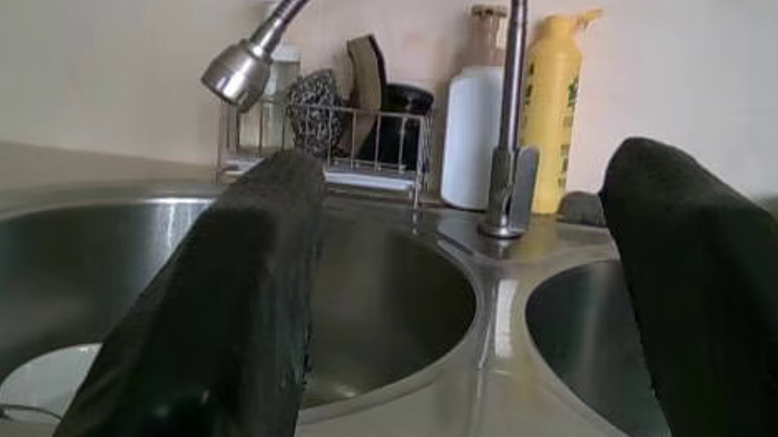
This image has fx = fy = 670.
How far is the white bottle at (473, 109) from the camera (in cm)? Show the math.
Physical size ≈ 18.9 cm
Opposite edges: (464, 208), (483, 5)
Apparent size = √((483 − 464)² + (208 − 5)²) = 204 px
Distance from the camera = focal length × physical size / apparent size = 670 × 18.9 / 204 = 62.1 cm
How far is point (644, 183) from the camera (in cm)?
9.1
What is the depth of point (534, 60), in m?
0.626
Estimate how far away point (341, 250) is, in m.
0.595
